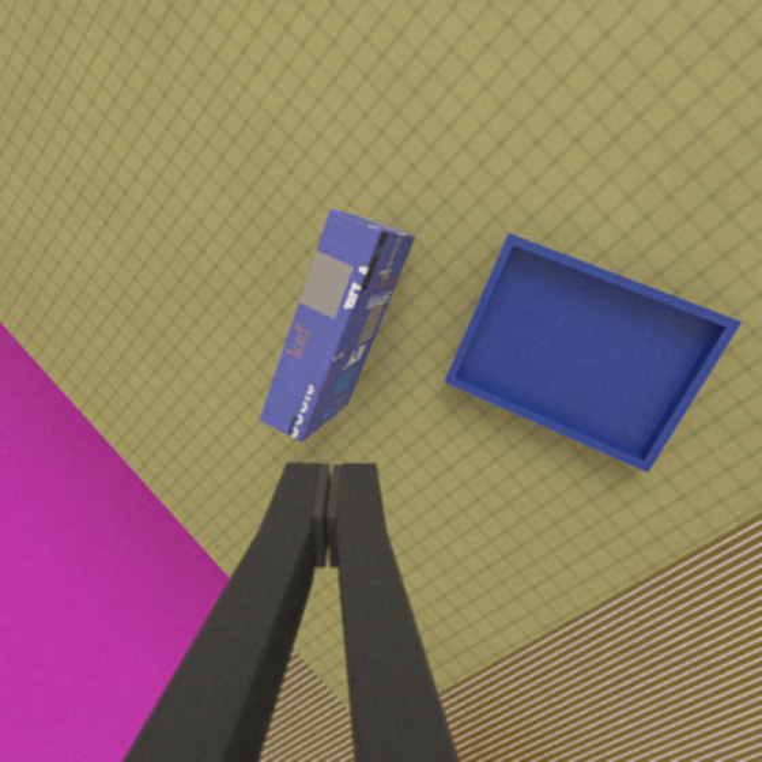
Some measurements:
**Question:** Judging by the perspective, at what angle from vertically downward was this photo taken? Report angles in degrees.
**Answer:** approx. 21 degrees

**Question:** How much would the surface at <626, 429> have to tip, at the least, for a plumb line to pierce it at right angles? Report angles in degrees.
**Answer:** approx. 0 degrees

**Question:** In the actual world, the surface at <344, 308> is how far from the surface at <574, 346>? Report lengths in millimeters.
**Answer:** approx. 105mm

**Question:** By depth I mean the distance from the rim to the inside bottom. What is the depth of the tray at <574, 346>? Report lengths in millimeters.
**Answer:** approx. 9mm

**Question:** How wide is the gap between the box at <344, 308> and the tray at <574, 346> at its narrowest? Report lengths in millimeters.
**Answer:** approx. 39mm

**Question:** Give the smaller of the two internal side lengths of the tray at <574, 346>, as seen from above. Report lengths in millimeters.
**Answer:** approx. 63mm

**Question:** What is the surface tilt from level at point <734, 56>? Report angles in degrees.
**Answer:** approx. 0 degrees

